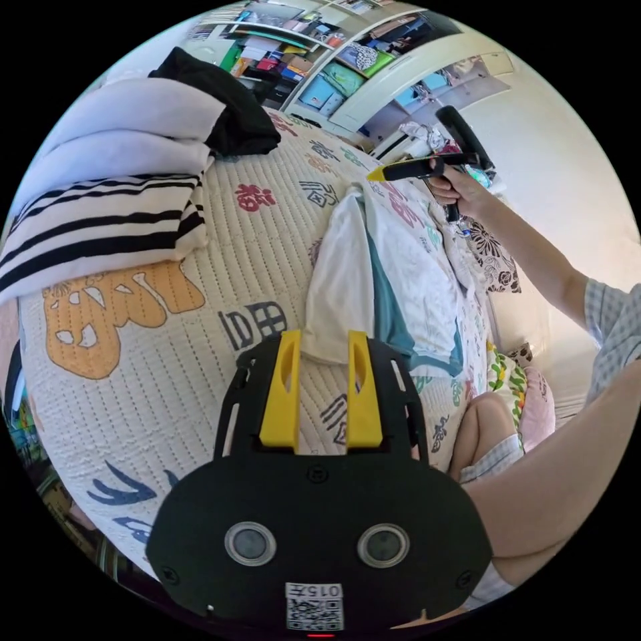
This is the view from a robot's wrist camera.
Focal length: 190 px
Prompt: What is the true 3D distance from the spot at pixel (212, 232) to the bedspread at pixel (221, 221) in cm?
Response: 1.7 centimeters.

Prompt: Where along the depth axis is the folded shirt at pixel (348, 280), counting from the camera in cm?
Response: 22.5 centimeters.

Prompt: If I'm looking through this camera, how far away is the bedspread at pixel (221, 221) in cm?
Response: 15.6 centimeters.

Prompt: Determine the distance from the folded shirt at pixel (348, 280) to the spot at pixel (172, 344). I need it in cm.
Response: 19.5 centimeters.

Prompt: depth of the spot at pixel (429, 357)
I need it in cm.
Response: 29.9 centimeters.

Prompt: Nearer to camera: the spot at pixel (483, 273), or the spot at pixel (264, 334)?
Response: The spot at pixel (264, 334).

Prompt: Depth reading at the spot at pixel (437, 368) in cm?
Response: 31.7 centimeters.

